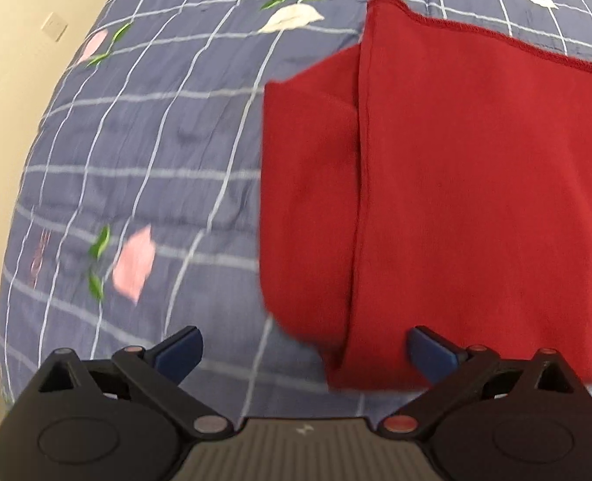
What's the spatial distance between the red garment at (478, 194) and point (301, 185), in centimeters?
10.0 cm
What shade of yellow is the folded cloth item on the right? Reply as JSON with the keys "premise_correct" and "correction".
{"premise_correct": false, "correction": "The folded cloth item on the right is red, not yellow."}
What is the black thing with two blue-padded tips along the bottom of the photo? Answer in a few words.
A two-fingered gripper
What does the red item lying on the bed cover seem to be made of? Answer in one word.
Fabric
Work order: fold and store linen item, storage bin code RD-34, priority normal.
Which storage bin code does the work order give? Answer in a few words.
Bin code RD-34
